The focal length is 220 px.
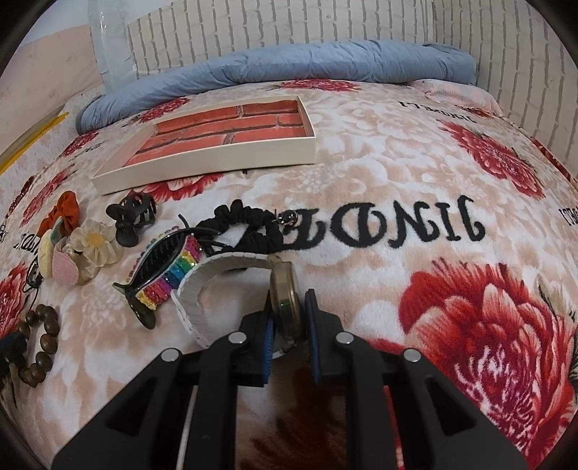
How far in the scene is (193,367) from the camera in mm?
64

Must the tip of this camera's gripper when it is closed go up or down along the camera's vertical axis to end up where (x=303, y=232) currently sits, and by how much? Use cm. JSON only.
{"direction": "up", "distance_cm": 4.0}

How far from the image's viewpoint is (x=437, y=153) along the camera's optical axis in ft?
0.83

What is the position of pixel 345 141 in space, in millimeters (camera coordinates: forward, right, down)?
(273, 74, -128)

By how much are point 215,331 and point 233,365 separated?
59mm

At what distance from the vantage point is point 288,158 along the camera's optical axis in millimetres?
239

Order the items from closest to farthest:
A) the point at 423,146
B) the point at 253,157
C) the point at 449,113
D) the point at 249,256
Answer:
1. the point at 249,256
2. the point at 253,157
3. the point at 423,146
4. the point at 449,113

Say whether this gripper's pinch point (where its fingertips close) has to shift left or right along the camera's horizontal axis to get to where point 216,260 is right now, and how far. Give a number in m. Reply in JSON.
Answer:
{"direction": "left", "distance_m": 0.044}

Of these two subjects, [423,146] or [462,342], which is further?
[423,146]

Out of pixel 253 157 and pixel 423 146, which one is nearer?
pixel 253 157

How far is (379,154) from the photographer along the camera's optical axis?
0.25 meters

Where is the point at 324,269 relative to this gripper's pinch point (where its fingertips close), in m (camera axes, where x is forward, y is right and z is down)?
(0.018, 0.022, -0.015)

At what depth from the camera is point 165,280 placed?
0.12 meters

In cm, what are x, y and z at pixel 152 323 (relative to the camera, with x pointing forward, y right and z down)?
(11.4, -8.7, 5.4)

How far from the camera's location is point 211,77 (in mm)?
659

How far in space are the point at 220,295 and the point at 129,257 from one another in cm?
10.9

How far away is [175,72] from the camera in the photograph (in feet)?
2.17

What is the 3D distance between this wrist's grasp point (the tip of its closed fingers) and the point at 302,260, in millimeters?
34

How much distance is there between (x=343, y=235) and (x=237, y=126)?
0.971ft

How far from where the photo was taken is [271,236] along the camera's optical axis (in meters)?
0.16

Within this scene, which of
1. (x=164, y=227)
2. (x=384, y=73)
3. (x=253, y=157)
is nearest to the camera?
(x=164, y=227)

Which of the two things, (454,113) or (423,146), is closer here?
(423,146)

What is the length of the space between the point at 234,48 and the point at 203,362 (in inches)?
53.52

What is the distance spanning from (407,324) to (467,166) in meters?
0.28

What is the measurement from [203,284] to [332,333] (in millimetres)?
85

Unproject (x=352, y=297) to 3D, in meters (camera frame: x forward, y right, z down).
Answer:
(0.130, 0.038, 0.037)

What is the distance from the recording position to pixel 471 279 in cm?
12.2
